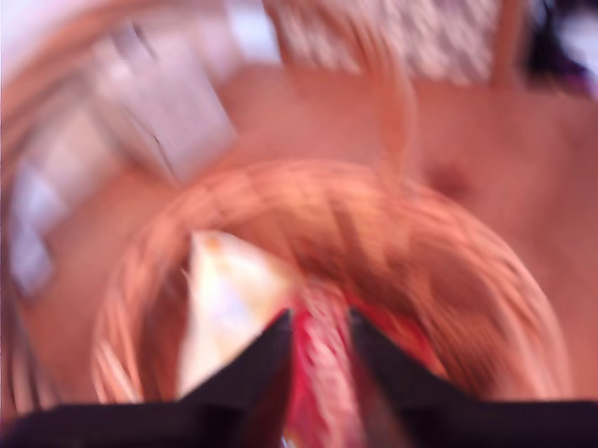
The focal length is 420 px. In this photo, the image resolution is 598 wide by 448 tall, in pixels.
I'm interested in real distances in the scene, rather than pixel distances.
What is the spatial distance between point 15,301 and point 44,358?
0.253ft

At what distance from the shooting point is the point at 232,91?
1.986 feet

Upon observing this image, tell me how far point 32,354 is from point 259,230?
270mm

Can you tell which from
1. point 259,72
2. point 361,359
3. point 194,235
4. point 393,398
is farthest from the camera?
point 259,72

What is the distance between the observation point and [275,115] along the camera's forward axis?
53.4 cm

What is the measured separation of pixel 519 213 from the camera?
1.112 feet

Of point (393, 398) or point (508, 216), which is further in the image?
point (508, 216)

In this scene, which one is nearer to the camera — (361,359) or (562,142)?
(361,359)

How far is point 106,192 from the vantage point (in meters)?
0.520

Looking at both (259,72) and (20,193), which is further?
(259,72)

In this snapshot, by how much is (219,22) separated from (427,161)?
1.232 feet

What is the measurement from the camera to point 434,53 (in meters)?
0.474

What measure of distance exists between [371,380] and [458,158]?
1.119ft

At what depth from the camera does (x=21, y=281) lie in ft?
1.334

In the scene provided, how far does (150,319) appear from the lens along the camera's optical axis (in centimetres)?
22.8

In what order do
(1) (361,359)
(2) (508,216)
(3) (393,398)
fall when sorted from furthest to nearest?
(2) (508,216), (1) (361,359), (3) (393,398)

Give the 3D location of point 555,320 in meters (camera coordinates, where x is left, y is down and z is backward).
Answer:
(-0.164, 0.060, -0.278)

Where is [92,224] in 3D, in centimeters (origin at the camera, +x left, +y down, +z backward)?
(24.4, -0.5, -48.5)

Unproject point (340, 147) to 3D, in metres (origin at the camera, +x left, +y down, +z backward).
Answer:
(-0.038, -0.089, -0.455)

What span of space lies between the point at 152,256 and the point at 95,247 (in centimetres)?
24.5

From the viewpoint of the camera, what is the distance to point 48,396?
345mm

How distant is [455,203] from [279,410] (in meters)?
0.295

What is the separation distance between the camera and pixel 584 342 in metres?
0.265
